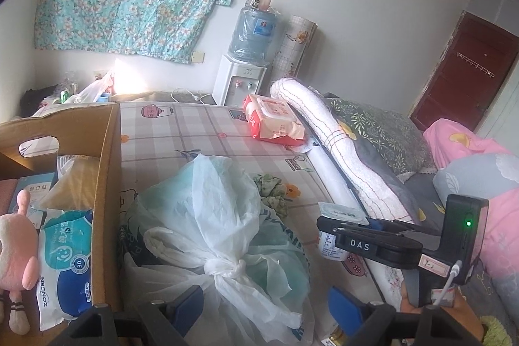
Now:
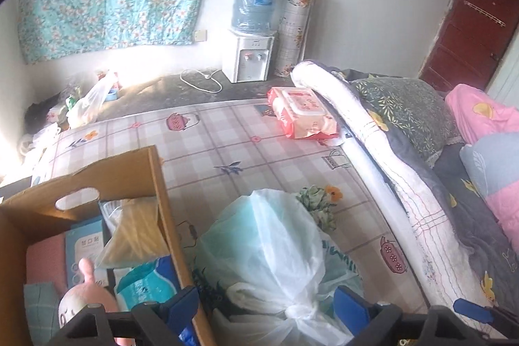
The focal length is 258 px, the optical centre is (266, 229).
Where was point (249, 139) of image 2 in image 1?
[215, 134]
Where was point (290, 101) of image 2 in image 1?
[262, 106]
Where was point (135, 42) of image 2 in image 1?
[137, 52]
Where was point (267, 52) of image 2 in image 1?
[257, 82]
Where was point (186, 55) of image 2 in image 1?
[181, 74]
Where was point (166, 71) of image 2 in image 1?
[159, 87]
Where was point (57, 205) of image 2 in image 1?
[20, 149]
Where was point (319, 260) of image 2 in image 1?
[252, 215]
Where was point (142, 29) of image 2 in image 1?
[146, 40]
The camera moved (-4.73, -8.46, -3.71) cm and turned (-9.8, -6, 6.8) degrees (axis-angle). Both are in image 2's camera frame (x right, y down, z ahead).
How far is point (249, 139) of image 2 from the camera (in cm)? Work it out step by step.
Match in image 1: (215, 134)
Lens distortion: too large to triangulate
Depth ~ 51.7 cm
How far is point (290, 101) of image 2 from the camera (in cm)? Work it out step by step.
Match in image 1: (262, 106)
Lens distortion: too large to triangulate
Depth ~ 52.6 cm
